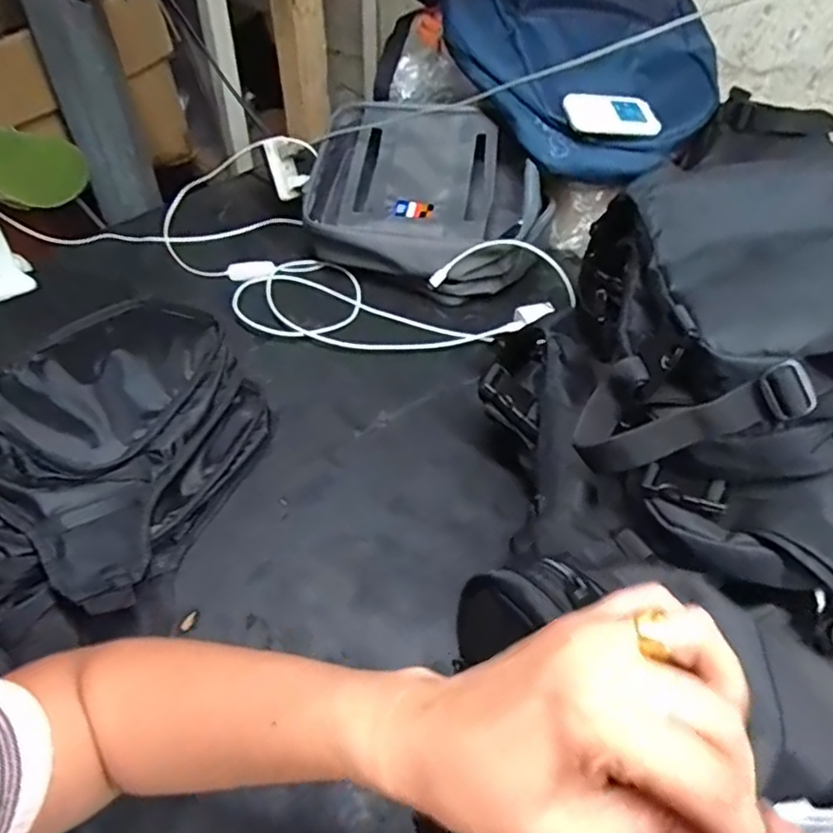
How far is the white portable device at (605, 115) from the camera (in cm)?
75.6
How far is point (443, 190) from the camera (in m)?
0.746
